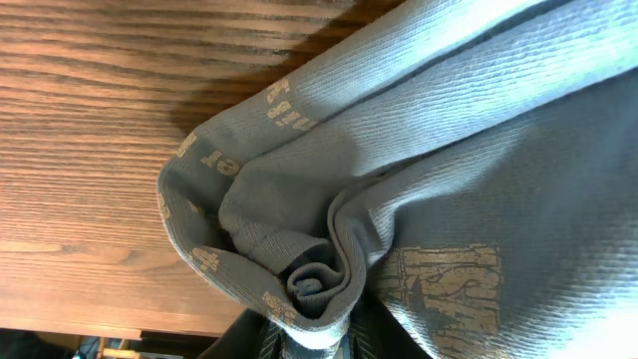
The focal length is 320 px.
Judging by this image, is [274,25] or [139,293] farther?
[139,293]

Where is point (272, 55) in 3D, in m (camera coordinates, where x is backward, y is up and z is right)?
(-0.073, 0.028, -0.011)

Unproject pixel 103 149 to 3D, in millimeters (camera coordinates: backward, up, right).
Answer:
(-105, 10, -71)

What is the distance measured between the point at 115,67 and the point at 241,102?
0.106 feet

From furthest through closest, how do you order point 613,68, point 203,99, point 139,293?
1. point 139,293
2. point 203,99
3. point 613,68

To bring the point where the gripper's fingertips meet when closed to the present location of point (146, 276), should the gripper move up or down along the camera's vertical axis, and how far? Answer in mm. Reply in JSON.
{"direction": "down", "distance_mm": 26}

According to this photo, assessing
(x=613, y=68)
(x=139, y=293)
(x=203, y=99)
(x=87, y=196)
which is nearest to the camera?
(x=613, y=68)

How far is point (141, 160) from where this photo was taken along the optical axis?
108 millimetres

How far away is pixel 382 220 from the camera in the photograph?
8.8cm

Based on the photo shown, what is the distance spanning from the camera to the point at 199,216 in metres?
0.092

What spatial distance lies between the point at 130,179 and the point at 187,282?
0.353 feet

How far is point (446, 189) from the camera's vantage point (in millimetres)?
84

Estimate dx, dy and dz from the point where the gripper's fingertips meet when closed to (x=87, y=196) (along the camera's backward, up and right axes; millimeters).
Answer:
(-35, 27, -93)

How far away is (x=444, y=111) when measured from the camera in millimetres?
72

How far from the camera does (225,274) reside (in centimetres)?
8.3

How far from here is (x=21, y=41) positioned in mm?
75

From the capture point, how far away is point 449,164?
0.265 ft

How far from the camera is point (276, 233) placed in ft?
0.291

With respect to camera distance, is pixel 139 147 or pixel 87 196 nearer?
pixel 139 147

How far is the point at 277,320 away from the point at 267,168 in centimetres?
3.8

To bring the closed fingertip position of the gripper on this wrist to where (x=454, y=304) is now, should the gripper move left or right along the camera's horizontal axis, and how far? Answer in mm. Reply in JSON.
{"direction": "right", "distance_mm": 36}

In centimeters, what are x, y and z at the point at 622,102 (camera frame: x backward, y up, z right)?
(-6.6, 1.6, 6.2)

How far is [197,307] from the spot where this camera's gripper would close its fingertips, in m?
0.189

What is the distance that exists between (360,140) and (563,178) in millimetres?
46

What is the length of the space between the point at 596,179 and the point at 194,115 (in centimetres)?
9.7

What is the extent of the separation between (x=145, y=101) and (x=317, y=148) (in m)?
0.049
